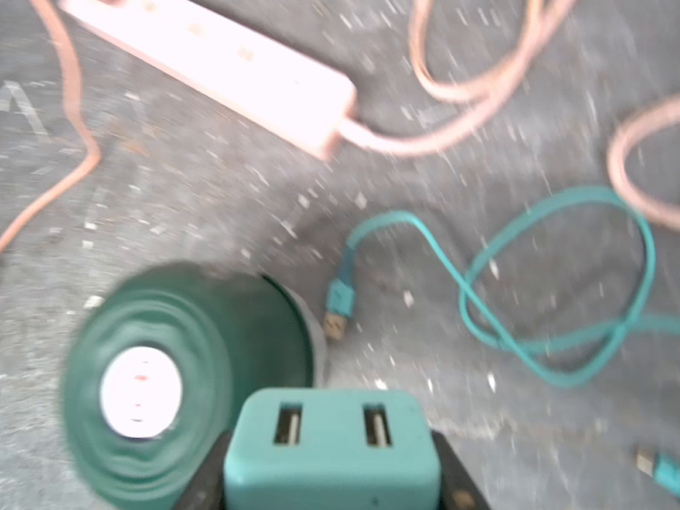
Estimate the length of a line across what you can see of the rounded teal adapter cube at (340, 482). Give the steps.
Actual size: about 3.8 cm
Opposite edges: (224, 482), (440, 482)
Size in the image = 440 - 224 = 216 px
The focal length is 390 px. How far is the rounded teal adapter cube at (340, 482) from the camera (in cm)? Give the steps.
Depth = focal length * actual size / size in the image = 390 * 3.8 / 216 = 6.9 cm
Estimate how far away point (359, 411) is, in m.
0.08
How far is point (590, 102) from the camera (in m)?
0.23
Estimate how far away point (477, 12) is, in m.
0.26
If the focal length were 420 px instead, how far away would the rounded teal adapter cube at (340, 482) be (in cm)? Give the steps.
Depth = focal length * actual size / size in the image = 420 * 3.8 / 216 = 7.4 cm
